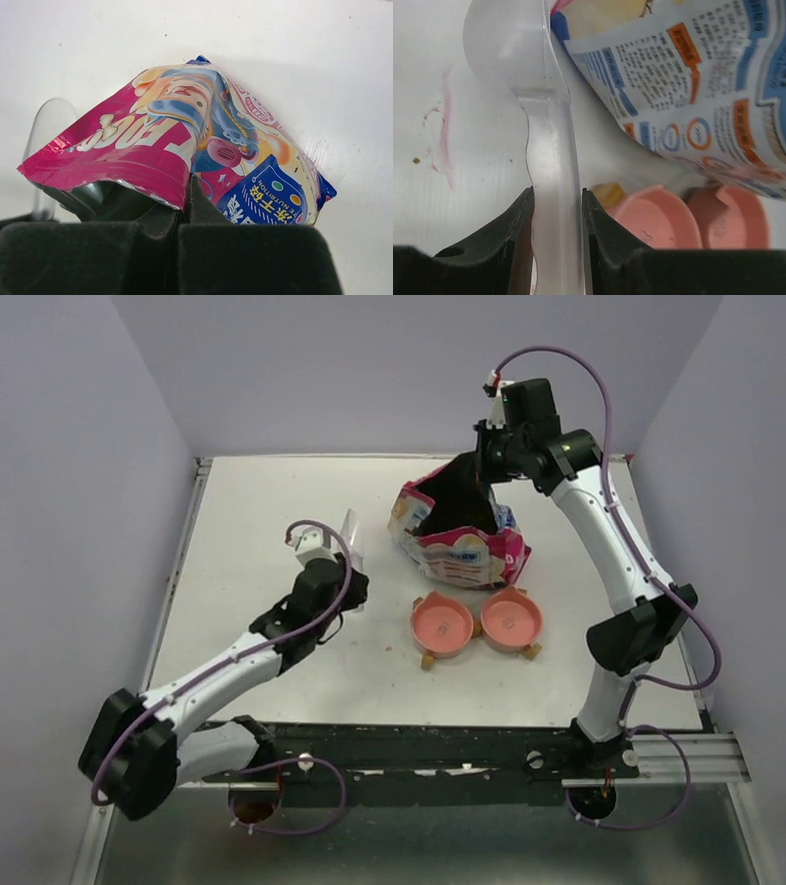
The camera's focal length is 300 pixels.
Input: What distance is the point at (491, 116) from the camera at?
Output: about 11.3 inches
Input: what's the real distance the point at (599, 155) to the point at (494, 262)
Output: about 11.2 inches
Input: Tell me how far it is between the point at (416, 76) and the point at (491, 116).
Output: about 2.8 inches
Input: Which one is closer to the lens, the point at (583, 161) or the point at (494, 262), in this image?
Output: the point at (494, 262)
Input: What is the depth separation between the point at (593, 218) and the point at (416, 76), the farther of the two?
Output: about 5.9 inches
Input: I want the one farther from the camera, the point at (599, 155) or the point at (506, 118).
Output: the point at (599, 155)
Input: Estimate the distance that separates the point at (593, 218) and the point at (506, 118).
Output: about 8.4 inches
